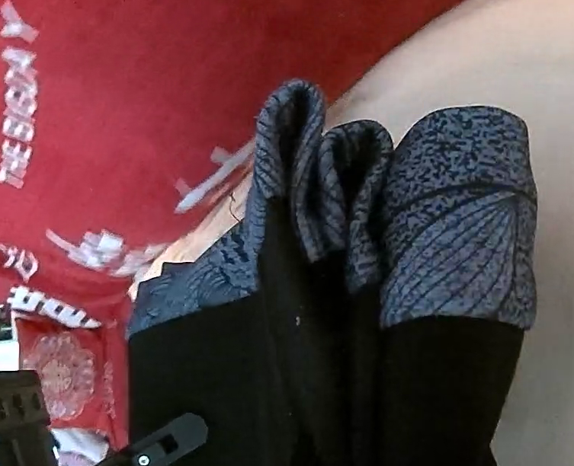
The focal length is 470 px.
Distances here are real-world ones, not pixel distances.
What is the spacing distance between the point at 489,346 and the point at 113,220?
1.621 feet

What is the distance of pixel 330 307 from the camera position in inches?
4.36

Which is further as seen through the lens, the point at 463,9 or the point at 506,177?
the point at 463,9

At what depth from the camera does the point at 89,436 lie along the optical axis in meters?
1.574

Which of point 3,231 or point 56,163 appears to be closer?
point 56,163

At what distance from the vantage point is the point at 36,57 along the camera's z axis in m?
0.281

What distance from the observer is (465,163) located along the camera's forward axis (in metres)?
0.111

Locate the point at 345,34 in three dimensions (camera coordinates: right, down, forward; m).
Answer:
(0.025, -0.102, 0.225)

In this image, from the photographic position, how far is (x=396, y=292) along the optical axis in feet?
0.339

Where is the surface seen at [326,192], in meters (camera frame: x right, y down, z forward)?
(0.010, -0.010, 0.121)

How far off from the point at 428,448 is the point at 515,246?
0.052 metres

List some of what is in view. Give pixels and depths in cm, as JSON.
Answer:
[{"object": "bunched pants", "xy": [369, 404], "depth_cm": 9.9}]

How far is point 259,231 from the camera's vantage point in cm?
12.5

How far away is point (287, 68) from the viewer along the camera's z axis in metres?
0.251

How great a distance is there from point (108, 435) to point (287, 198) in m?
1.719

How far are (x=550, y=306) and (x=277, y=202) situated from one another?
11.5 cm

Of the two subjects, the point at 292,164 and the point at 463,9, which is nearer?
the point at 292,164

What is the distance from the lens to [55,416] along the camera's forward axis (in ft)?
4.944
